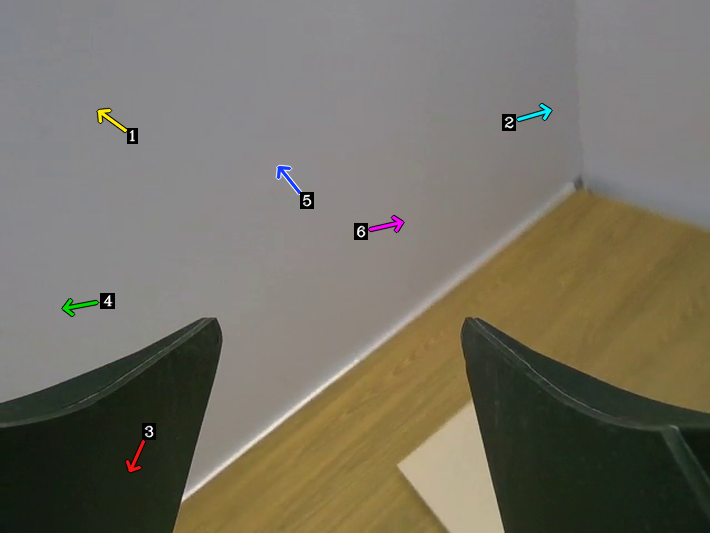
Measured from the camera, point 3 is 9.1 centimeters away.
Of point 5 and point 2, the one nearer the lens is point 5.
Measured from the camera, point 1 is 40.3 centimeters away.
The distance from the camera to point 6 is 65.1 centimeters.
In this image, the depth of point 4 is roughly 46.0 centimeters.
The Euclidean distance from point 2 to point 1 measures 64.7 centimeters.
